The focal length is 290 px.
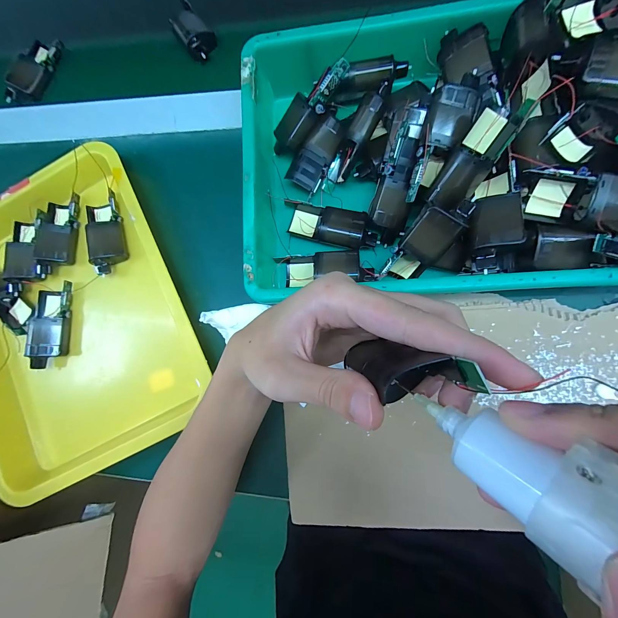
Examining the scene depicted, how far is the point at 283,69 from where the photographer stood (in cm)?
30.3

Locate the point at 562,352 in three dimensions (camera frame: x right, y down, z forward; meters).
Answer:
(0.228, 0.039, 0.259)

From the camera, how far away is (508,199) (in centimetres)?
22.5

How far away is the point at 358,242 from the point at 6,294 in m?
0.406

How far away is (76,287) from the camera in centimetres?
34.1

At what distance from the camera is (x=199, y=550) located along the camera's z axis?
0.244 meters

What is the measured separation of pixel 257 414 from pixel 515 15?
0.375 metres

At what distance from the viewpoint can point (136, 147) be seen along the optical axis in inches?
13.73

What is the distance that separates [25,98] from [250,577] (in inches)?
29.73

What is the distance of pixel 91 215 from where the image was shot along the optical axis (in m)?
0.340

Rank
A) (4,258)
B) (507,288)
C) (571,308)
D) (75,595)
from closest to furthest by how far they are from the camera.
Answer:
(507,288), (571,308), (75,595), (4,258)

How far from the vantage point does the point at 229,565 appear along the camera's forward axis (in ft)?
1.431

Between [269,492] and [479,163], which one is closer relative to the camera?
[479,163]

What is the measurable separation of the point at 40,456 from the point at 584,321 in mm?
577

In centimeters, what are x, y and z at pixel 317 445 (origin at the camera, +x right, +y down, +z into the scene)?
(0.8, 13.5, 28.3)

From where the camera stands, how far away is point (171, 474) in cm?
23.6

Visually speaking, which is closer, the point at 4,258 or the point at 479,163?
the point at 479,163

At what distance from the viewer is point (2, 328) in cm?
33.5

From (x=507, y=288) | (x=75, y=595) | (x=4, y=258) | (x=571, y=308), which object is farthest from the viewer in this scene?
(x=4, y=258)

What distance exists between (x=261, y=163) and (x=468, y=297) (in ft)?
0.775

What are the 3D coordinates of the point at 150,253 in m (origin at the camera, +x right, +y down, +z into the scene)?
(-0.163, -0.057, 0.297)

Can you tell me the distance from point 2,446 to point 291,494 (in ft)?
1.045

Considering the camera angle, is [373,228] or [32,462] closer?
[373,228]
